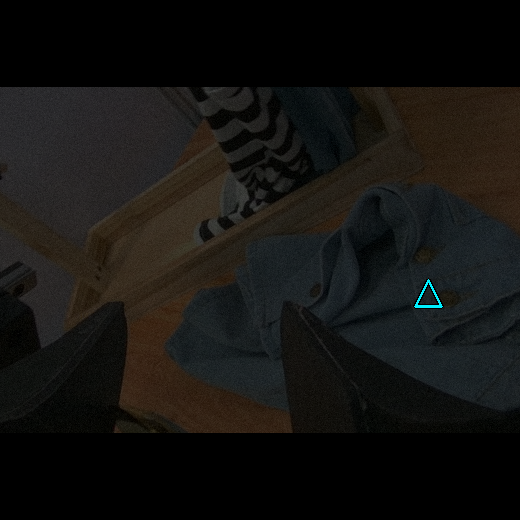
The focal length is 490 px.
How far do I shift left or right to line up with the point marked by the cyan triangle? right: 191 millimetres
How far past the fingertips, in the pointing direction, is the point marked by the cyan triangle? 155 millimetres
